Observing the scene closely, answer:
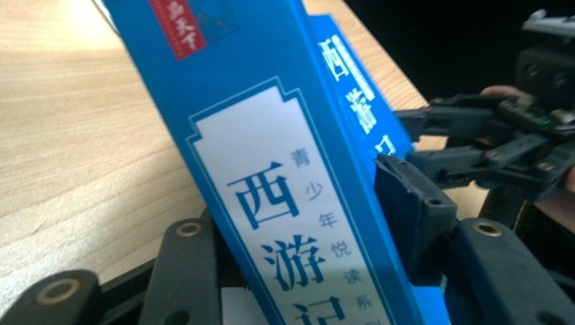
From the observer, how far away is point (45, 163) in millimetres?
132

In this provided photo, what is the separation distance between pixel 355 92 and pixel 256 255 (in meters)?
0.130

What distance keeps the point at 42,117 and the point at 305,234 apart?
5.85 inches

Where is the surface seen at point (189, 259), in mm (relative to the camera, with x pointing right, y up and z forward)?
(-21, -21, 63)

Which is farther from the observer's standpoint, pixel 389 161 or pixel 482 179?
pixel 482 179

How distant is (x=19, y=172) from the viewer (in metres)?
0.126

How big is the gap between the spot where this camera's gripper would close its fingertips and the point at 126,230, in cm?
9.2

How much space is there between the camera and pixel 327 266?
0.068 metres

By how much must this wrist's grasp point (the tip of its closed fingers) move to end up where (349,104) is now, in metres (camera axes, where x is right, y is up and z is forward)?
(0.024, 0.039, 0.048)

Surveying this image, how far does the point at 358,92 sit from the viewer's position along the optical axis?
0.175 m

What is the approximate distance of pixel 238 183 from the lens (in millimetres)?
65

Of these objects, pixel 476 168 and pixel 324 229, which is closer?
pixel 324 229

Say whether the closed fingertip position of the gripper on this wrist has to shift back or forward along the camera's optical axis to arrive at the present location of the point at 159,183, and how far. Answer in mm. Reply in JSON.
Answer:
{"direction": "forward", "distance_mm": 43}

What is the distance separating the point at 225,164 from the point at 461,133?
8.16 inches

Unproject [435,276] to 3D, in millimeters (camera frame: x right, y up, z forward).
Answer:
(39, -31, 78)

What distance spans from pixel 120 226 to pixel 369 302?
0.389 ft

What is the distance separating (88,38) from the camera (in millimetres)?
176

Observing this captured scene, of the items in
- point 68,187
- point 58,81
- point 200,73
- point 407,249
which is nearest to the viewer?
point 200,73

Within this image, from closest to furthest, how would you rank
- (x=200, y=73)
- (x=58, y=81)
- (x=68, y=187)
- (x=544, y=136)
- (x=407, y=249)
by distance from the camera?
(x=200, y=73), (x=407, y=249), (x=68, y=187), (x=58, y=81), (x=544, y=136)

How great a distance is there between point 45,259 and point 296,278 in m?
0.110

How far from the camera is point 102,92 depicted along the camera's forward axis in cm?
16.4

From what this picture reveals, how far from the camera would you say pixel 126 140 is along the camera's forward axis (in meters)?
0.158

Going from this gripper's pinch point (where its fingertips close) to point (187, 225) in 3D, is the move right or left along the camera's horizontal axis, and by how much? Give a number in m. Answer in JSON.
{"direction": "left", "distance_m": 0.036}

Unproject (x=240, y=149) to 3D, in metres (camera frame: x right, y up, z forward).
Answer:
(-0.010, 0.003, 0.062)

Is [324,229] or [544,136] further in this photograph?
[544,136]

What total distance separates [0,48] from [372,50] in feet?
1.299

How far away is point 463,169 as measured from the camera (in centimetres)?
16.2
